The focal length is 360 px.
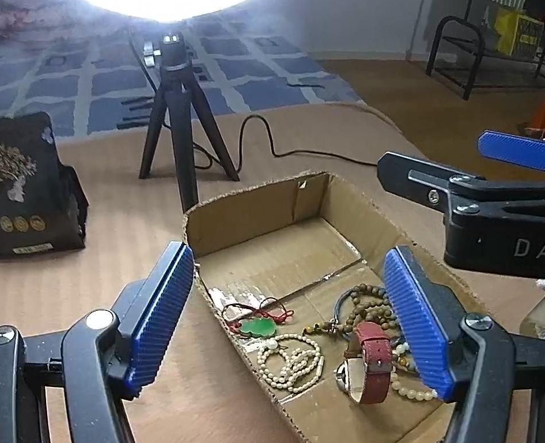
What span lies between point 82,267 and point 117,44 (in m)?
0.762

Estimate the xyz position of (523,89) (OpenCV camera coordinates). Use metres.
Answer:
(1.770, -0.847, 1.909)

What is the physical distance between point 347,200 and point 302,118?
0.262m

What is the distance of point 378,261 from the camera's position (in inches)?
13.53

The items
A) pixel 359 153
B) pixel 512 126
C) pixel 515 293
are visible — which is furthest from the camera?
pixel 512 126

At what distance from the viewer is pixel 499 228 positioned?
0.295ft

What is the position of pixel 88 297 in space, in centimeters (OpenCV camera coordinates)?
(-17.2, 7.8, 30.0)

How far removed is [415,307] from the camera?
9.3cm

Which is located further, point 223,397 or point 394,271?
point 223,397

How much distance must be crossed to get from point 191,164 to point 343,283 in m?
0.187

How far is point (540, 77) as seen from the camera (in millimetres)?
2250

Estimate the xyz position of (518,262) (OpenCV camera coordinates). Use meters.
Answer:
(0.075, 0.016, 0.091)

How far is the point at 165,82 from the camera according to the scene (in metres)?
0.306

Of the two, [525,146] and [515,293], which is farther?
[515,293]

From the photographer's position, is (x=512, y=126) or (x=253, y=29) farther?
(x=512, y=126)

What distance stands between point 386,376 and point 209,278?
180mm

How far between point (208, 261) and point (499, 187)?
0.278 m

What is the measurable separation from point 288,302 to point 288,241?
0.246ft

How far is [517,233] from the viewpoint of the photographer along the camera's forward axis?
0.290 feet

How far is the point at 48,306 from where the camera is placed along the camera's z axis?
0.283m

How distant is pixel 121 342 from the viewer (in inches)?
3.13

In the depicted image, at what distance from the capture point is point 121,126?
1.749 feet

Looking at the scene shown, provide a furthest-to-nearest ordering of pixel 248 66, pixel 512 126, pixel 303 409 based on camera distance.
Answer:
pixel 512 126
pixel 248 66
pixel 303 409
